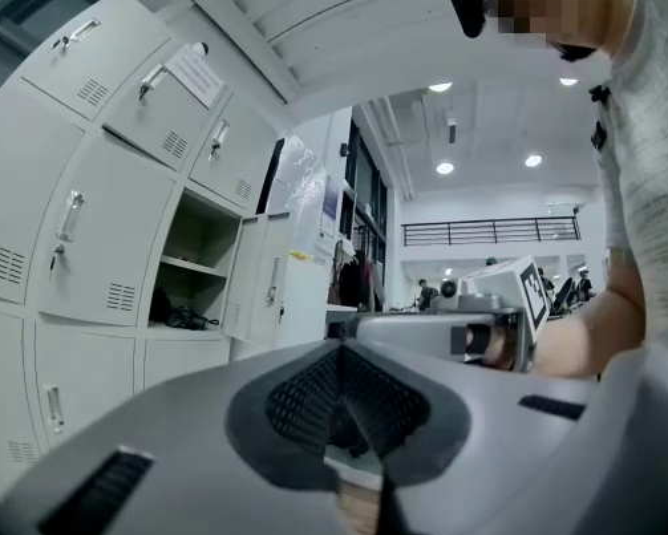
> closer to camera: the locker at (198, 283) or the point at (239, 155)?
the point at (239, 155)
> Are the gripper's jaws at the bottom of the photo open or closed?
The jaws look partly open, with their tips close together and a gap between them nearer the camera.
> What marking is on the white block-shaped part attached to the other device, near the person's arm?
It has a black-and-white square marker, like a fiducial tag.
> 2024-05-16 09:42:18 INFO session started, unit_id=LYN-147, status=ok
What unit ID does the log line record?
LYN-147
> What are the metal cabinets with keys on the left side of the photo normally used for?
Storing personal belongings securely
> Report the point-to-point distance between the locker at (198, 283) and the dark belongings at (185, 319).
approx. 293 millimetres
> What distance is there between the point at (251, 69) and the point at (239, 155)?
approx. 967 millimetres
